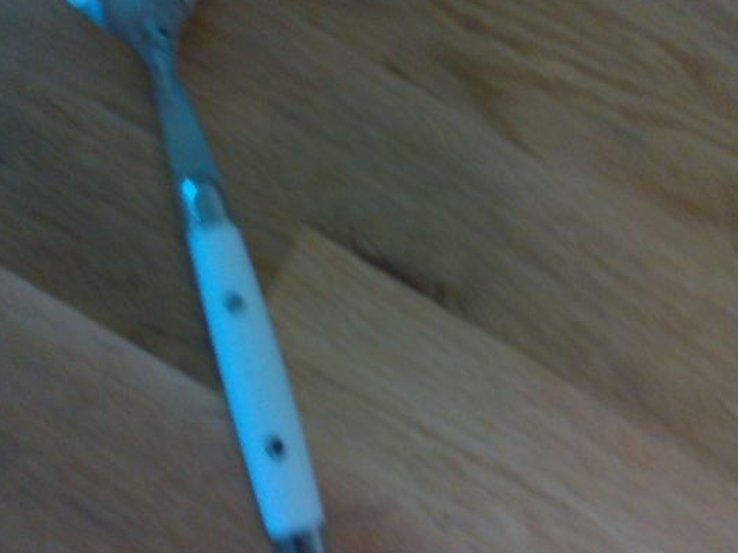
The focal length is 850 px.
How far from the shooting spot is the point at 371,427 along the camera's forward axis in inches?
9.21

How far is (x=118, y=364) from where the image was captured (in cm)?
22.9

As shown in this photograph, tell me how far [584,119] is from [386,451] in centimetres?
11.2

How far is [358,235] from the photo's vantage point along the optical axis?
24.2 cm

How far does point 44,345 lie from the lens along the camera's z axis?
228 mm

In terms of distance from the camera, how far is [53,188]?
234 mm

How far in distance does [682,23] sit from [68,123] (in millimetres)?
181

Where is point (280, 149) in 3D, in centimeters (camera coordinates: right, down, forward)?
(-2.5, -3.6, 24.3)

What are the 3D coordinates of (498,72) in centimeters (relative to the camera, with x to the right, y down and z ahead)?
(3.8, -5.9, 25.3)

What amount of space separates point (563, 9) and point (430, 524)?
0.154 metres

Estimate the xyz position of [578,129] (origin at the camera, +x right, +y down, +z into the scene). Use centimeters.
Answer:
(6.1, -4.3, 25.3)

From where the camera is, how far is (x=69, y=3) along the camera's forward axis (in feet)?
0.797

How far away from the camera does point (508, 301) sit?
0.799ft

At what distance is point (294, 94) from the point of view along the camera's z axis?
24.6 cm

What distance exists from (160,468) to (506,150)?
0.431ft

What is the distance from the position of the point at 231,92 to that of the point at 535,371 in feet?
0.382

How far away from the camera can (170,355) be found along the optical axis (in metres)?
0.231
